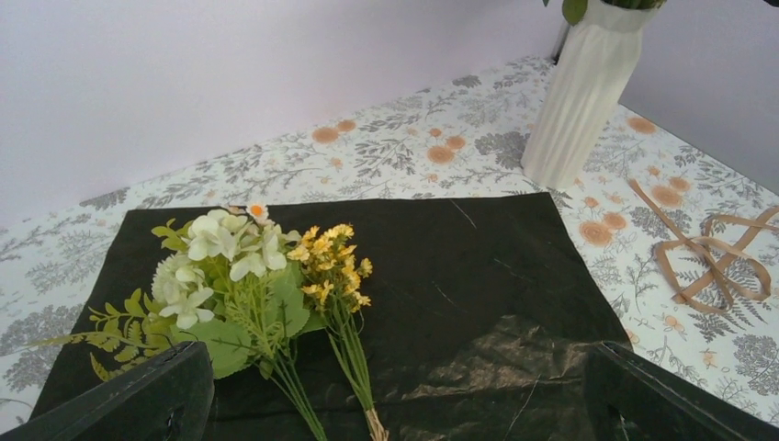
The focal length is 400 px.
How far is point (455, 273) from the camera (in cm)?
45.8
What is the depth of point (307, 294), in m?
0.384
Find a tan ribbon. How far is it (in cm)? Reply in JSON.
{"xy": [699, 243], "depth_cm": 50.4}
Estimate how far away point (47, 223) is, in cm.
48.4
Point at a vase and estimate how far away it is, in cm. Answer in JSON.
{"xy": [602, 50], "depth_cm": 41.9}
